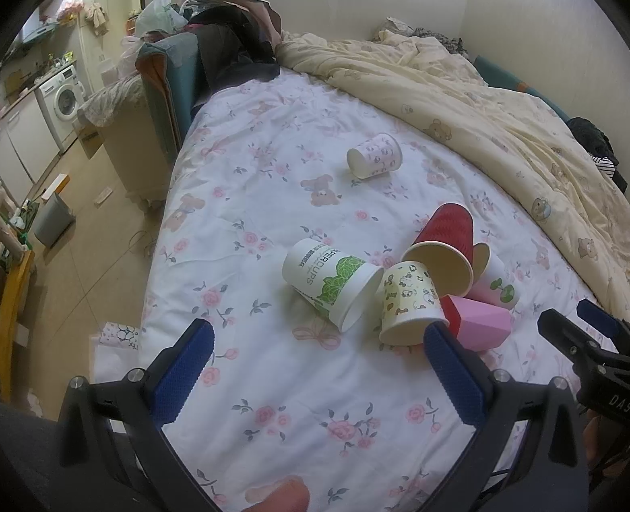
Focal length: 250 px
### Which sits further from the lens, pixel x=350, y=56 or pixel x=322, y=454? Tell me briefly.
Between pixel x=322, y=454 and pixel x=350, y=56, the object deeper in the scene is pixel x=350, y=56.

### In this photo, does pixel x=418, y=357 lie less than 10 centimetres from the point the shot was taken from?
no

### Need depth of pixel x=205, y=64 from the camera. Give it in centimeters. Tell me briefly.
From the viewpoint of this photo, pixel x=205, y=64 is 41.0 centimetres away.

### How far back from the lens is pixel x=433, y=450? Give it in centimeters. Tell me briefly.
Pixel x=433, y=450 appears at a camera distance of 16.6 centimetres.

### Out of pixel x=197, y=142 and pixel x=167, y=164, which is closer in? Tell me briefly.
For pixel x=197, y=142 versus pixel x=167, y=164, closer to the camera is pixel x=197, y=142.

### How far would I have to move to get from pixel x=433, y=450 to pixel x=197, y=142 in a straight line? Give it in centimeters. Tell me briefly.
The distance of pixel x=433, y=450 from pixel x=197, y=142 is about 55.6 centimetres.

### Judging from the image, how far is pixel x=205, y=64 from pixel x=322, y=454? Give it in centimeters. Tell me briefly.
distance from pixel x=205, y=64 to pixel x=322, y=454 is roughly 71.8 centimetres

